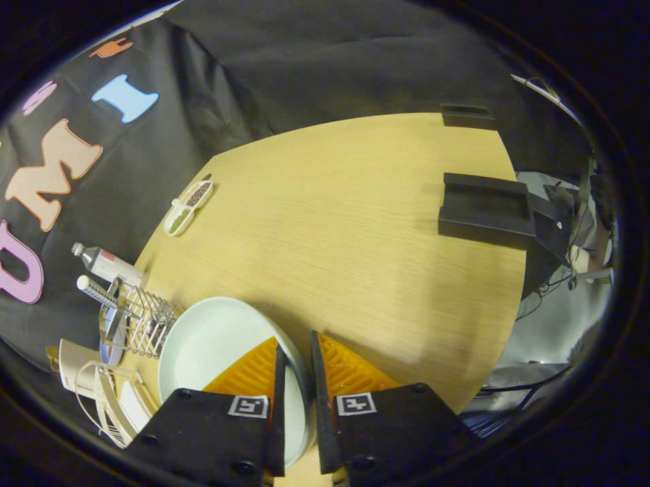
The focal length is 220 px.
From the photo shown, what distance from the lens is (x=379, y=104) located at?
24.79 inches

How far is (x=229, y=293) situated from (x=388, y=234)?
0.632 ft

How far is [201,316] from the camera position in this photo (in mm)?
188

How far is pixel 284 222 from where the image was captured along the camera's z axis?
271 mm

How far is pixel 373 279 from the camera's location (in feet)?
0.580

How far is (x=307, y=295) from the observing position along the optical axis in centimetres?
19.4

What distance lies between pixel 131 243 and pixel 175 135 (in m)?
0.505

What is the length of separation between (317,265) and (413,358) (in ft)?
0.421

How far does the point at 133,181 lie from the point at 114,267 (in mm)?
464

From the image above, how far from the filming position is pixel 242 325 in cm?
17.6

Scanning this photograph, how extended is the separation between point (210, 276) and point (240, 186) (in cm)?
21.8

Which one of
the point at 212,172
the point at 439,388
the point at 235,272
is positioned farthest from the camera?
the point at 212,172

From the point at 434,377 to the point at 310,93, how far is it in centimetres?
96.0

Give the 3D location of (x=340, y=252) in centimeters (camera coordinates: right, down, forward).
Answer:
(1.4, 1.0, 20.7)

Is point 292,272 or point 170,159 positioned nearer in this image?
point 292,272

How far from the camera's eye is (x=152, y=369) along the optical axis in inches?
8.38

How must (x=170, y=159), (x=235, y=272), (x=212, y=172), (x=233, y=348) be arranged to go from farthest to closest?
(x=170, y=159) → (x=212, y=172) → (x=235, y=272) → (x=233, y=348)

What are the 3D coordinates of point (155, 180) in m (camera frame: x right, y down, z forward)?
(-0.611, -0.282, 0.609)

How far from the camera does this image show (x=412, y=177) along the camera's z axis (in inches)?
8.72

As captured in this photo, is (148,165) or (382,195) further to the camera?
(148,165)

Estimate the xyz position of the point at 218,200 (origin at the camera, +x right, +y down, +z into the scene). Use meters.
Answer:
(-0.212, -0.103, 0.403)

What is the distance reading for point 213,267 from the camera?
0.925 ft

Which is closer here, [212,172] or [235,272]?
[235,272]
